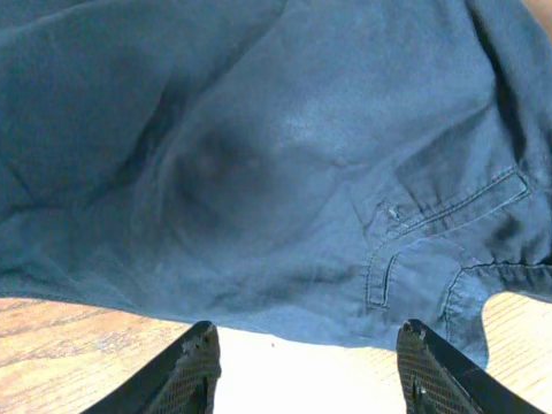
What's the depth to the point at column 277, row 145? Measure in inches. 9 inches
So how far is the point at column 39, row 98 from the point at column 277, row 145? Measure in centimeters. 14 centimeters
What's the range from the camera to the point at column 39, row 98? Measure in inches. 9 inches
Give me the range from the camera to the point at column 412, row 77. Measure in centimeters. 25 centimeters
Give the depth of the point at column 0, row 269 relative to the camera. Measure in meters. 0.21 meters
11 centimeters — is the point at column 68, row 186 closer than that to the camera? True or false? false
